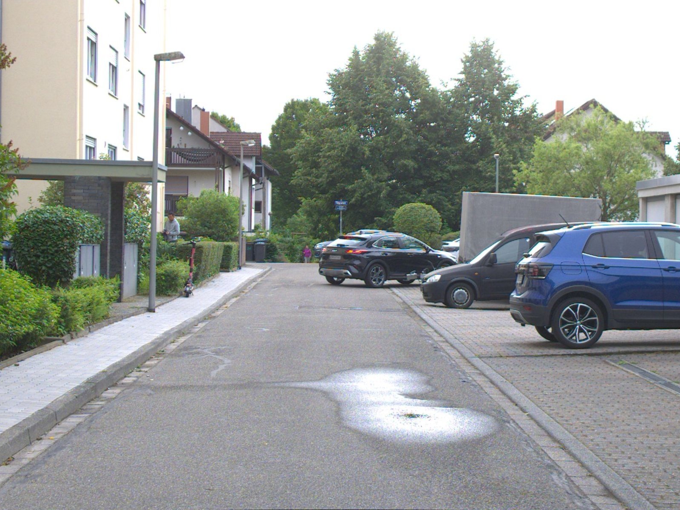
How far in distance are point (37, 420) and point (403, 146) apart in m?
59.3

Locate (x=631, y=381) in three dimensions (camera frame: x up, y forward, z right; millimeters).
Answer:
(-1314, 15229, 3042)

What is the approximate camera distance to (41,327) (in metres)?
15.4

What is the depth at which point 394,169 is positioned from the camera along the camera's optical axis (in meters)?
69.9

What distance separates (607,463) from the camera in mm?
9628

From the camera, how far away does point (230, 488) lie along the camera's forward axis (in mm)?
8618

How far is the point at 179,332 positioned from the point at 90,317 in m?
2.43

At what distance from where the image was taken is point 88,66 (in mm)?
35479

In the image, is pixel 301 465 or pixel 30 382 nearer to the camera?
pixel 301 465

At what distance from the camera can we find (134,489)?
28.5ft

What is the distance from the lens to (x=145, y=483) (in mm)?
8819

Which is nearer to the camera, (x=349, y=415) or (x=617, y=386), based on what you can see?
(x=349, y=415)

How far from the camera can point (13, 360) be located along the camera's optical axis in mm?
15134

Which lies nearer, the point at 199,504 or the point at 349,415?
the point at 199,504

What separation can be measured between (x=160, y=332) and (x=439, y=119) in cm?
5188

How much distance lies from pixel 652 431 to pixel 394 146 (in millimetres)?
58615

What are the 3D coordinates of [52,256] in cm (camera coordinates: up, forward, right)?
(-2, 2255, -446)

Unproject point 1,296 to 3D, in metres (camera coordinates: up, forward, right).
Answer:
(-0.40, 14.33, -3.34)

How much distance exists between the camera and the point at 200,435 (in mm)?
10836

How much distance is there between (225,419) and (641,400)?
4.06 metres

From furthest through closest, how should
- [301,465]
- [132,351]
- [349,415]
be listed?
[132,351]
[349,415]
[301,465]

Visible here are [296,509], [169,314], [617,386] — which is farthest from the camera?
[169,314]

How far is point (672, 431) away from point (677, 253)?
24.1 feet
